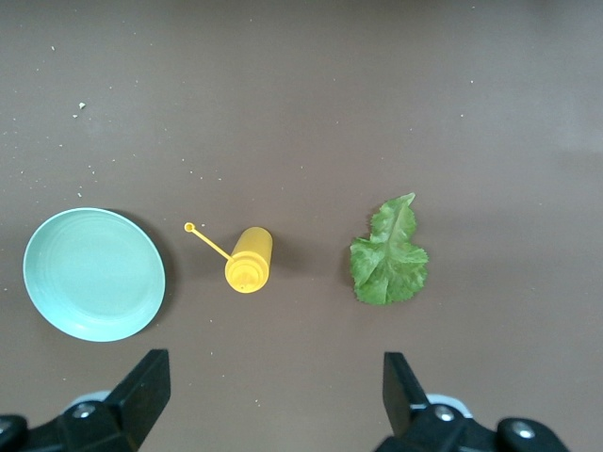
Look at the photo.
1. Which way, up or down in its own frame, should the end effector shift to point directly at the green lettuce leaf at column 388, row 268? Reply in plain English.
Shift down.
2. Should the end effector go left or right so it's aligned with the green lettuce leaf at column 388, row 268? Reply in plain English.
That's right.
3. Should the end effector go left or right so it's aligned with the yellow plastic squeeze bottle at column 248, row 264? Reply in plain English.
That's left.
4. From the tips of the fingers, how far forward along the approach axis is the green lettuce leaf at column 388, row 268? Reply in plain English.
36.3 centimetres ahead.
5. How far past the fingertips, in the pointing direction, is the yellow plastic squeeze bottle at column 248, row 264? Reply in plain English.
Still 21.9 centimetres.
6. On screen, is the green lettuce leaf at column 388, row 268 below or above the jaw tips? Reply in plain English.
In the picture, the green lettuce leaf at column 388, row 268 is above the jaw tips.
